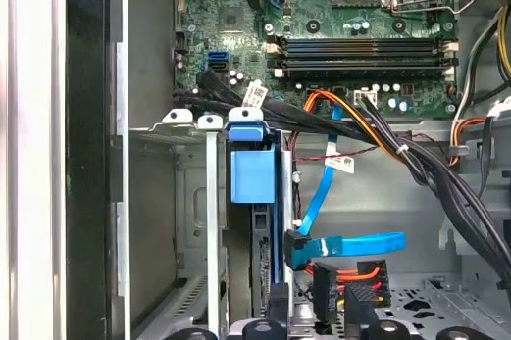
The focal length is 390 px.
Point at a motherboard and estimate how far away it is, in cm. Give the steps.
Location: (299, 3)
Edges: (176, 15), (455, 15)
Size in the image = 455 - 176 = 279 px
Physical size: about 24.5 cm
Depth = focal length * physical size / size in the image = 390 * 24.5 / 279 = 34.2 cm
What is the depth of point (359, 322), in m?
0.12
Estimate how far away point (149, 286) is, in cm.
26.5
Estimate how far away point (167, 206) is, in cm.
32.5
